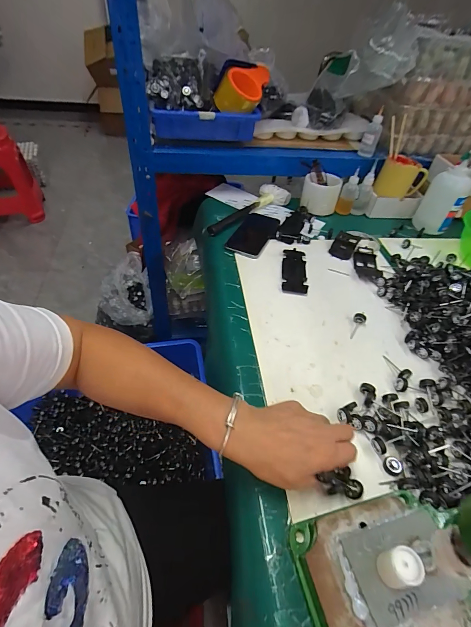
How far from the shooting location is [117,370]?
335 millimetres

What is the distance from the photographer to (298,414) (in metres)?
0.341

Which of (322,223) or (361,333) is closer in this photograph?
(361,333)

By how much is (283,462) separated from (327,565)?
0.296 ft

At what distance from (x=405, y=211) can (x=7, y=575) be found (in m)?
0.928

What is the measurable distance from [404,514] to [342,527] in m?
0.065

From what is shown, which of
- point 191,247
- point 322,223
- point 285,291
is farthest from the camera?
point 191,247

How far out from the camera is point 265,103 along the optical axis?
81.1 centimetres

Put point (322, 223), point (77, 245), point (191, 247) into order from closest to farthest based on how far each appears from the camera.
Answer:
1. point (322, 223)
2. point (191, 247)
3. point (77, 245)

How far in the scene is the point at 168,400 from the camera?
1.077ft

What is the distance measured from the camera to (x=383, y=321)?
0.548 meters

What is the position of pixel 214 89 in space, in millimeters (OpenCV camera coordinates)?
(-49, -510, 724)

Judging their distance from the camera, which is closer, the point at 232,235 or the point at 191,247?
the point at 232,235

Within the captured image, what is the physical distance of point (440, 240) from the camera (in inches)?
29.82

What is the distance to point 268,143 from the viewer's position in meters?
0.822

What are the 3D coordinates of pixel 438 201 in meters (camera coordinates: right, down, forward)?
(0.467, -0.257, 0.733)

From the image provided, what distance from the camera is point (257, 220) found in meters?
0.735

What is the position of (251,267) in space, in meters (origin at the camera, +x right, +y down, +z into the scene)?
(0.031, -0.089, 0.621)

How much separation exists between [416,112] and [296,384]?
2.408 feet

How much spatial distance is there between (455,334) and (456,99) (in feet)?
2.027

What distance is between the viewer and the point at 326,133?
2.687 feet

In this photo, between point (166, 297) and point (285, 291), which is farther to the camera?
point (166, 297)

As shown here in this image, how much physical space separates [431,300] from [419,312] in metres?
0.049
